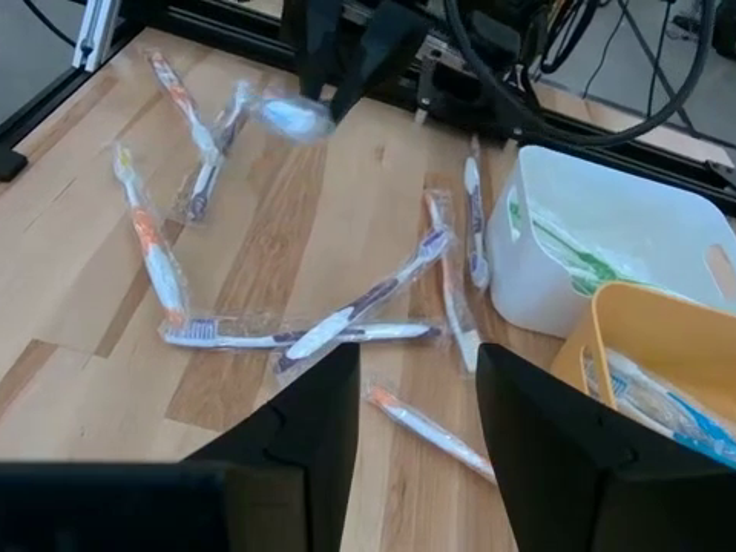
distance from camera to point (11, 246):
32.2 centimetres
point (672, 448) depth estimate:
6.1 centimetres
point (6, 307) depth from viewpoint:
29.6 centimetres
point (574, 98) to point (672, 448) straight line:
72.4 centimetres
